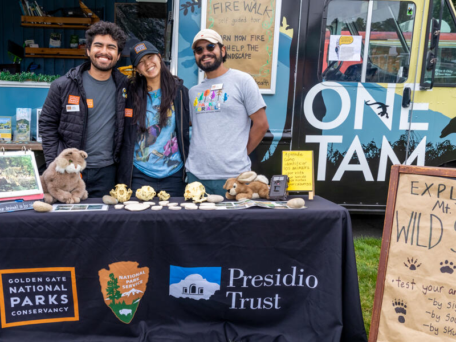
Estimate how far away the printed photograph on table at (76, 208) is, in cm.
216.6
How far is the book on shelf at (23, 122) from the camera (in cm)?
368.8
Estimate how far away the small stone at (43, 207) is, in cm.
205.9
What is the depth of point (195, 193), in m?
2.33
